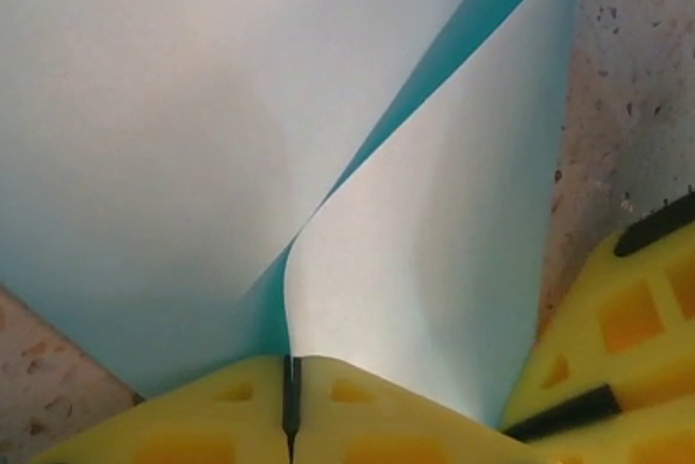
range to the light-blue paper sheet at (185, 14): 8.1cm
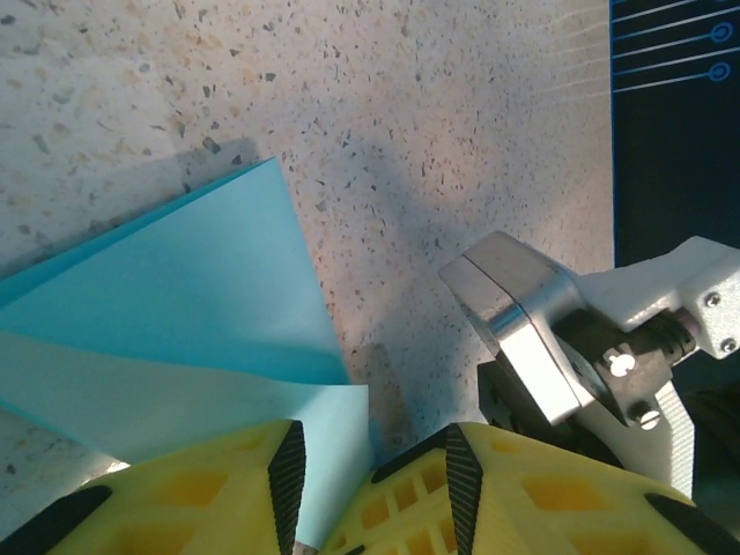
range to the paper at (137, 411): 9.3cm
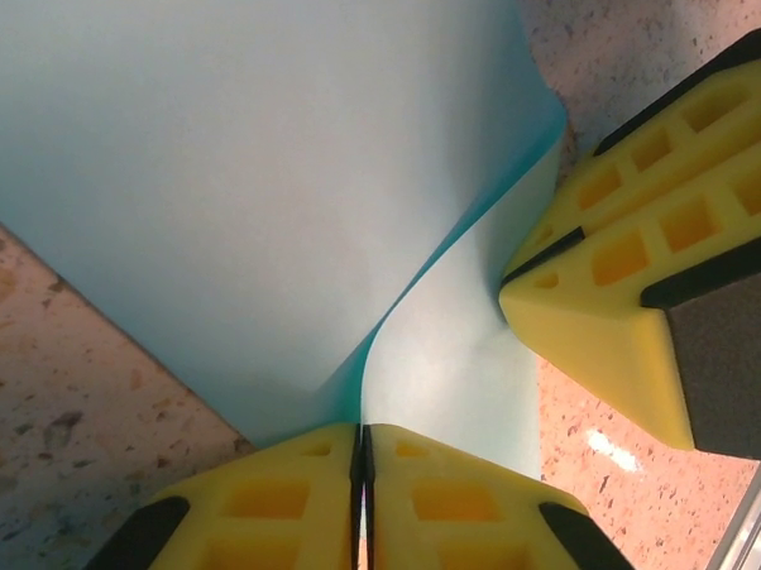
range to the paper at (237, 149): 7.6cm
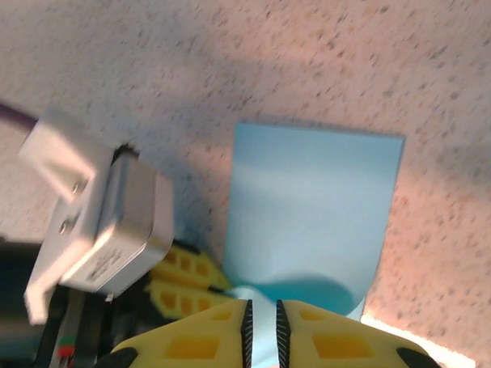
range to the light-blue paper sheet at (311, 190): 17.5cm
